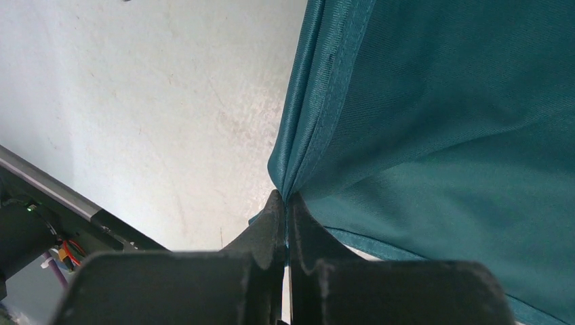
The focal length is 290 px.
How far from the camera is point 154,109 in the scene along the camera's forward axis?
0.658ft

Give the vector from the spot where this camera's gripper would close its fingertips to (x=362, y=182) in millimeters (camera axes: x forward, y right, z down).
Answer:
(18, 43, -6)

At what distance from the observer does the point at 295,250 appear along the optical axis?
0.078 metres

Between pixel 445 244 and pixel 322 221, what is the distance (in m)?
0.075

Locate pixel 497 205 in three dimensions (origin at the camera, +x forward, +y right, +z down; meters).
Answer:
(0.152, 0.109, 0.023)

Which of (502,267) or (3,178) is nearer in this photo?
(502,267)

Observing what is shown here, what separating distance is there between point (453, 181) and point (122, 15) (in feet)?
0.695

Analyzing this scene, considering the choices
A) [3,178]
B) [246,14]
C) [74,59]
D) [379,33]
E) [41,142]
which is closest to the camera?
[379,33]

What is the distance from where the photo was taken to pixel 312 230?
0.307 feet

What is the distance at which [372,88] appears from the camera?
0.137 m

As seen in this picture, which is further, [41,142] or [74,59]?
[41,142]

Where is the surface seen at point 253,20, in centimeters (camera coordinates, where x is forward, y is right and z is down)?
(14.9, -1.9, -7.3)

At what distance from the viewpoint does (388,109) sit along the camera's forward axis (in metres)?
0.141

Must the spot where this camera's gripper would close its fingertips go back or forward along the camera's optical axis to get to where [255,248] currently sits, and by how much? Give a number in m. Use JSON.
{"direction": "back", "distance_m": 0.071}

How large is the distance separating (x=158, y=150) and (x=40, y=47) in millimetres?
110

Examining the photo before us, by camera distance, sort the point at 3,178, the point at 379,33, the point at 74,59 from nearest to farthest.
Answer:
1. the point at 379,33
2. the point at 74,59
3. the point at 3,178

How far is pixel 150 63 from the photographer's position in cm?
18.3

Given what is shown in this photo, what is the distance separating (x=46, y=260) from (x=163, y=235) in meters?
0.225

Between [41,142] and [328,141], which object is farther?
[41,142]

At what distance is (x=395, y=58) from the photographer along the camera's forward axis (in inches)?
5.14

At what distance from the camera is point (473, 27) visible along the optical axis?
118 mm

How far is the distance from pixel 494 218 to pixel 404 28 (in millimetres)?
112

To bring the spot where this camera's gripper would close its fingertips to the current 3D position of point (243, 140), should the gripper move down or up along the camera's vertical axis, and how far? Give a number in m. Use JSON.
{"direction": "up", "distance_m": 0.031}

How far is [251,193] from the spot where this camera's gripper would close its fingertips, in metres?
0.066

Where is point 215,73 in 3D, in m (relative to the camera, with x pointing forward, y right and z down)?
(0.171, -0.044, -0.052)

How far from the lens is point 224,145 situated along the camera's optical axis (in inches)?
7.73
